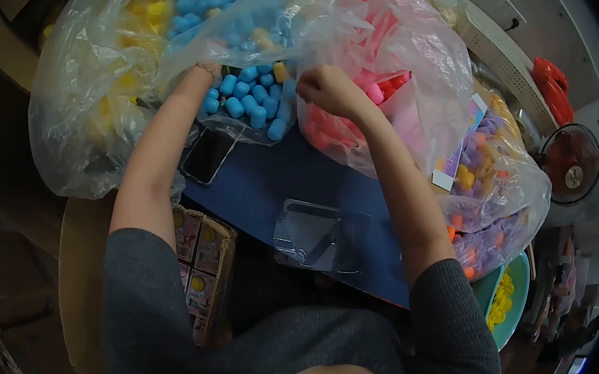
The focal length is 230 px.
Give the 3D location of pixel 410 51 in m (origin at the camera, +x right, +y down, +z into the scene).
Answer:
(0.149, -0.175, 0.233)

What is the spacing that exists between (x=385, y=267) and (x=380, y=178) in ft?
0.842

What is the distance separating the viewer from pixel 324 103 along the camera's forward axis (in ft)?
0.972

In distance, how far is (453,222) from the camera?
509 millimetres

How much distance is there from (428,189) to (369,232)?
19.6 centimetres

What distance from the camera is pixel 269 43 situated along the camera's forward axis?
412 millimetres

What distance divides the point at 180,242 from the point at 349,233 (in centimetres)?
57.4

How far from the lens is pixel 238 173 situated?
0.436 metres

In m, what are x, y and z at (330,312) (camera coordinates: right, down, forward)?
(0.050, 0.193, 0.309)

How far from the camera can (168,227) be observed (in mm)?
253

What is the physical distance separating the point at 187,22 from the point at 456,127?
55.1 cm

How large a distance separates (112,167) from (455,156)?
0.792 metres

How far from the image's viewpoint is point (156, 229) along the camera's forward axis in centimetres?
22.2

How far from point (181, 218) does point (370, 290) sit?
2.065ft

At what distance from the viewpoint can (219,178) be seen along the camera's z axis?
0.430m

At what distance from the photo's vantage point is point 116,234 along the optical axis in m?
0.182

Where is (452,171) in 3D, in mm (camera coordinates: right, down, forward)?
(366, -33, 450)

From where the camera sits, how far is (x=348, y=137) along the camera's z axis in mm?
411
